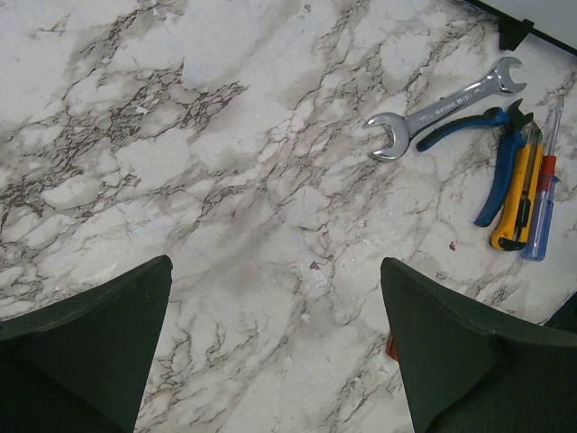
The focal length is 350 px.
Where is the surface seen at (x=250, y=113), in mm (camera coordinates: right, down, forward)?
(-36, -95, 311)

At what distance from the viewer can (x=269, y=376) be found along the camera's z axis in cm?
29.9

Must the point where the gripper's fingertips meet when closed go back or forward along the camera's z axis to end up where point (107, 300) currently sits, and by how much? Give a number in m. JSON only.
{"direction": "back", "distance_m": 0.052}

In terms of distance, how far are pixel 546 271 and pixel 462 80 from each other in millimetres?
235

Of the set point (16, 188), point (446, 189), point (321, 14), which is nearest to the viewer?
point (16, 188)

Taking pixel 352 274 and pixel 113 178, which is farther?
pixel 352 274

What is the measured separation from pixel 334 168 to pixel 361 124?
0.179 ft

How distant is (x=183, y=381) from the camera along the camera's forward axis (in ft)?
0.92

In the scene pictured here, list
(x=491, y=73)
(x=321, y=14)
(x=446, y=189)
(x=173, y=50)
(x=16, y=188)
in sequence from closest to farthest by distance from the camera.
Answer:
(x=16, y=188), (x=173, y=50), (x=321, y=14), (x=446, y=189), (x=491, y=73)

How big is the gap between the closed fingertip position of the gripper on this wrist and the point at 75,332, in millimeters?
80

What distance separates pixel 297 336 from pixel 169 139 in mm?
200

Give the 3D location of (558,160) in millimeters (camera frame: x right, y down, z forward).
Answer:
(316, -72, 414)

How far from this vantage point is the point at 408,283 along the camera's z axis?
115mm

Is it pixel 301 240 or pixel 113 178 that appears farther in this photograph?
pixel 301 240

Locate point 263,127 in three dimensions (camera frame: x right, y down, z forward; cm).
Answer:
(-2.5, -8.3, 31.4)

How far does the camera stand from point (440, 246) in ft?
1.17

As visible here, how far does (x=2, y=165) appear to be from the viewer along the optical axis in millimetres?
255

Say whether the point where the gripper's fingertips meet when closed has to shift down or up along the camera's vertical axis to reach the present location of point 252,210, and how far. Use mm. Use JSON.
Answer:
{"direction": "up", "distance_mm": 28}

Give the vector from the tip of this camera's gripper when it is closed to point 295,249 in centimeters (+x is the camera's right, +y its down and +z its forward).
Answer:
(1.0, 0.6, 16.5)

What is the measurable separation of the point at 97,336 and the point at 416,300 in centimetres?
9.1

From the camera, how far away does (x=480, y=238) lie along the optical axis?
1.223 ft

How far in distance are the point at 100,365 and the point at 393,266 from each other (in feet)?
0.33

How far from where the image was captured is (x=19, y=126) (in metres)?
0.26

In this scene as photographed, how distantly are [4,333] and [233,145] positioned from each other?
0.25 m

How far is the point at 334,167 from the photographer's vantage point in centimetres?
33.0

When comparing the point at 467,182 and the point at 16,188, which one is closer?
the point at 16,188

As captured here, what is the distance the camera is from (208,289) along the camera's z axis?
29.1 cm
